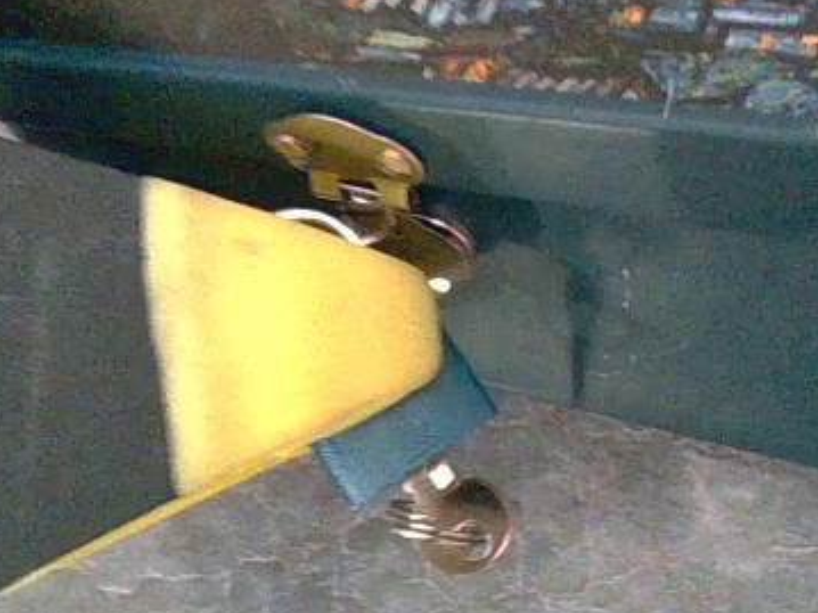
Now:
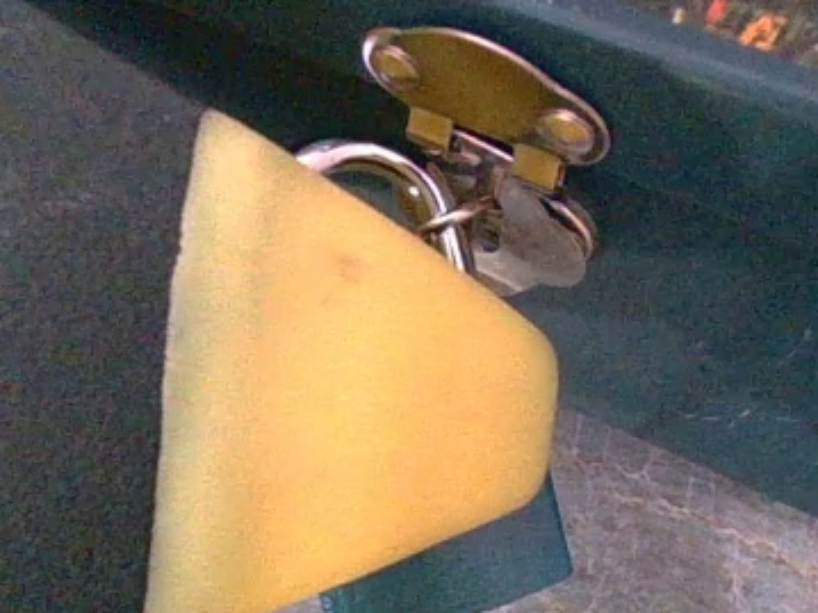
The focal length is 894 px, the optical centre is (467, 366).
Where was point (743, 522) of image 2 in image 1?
hidden
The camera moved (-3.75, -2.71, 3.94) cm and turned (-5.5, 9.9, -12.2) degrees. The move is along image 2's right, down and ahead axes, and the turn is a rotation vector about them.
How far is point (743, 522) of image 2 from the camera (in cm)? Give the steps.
Match in image 1: hidden, so can't triangulate
Depth ≈ 16.4 cm
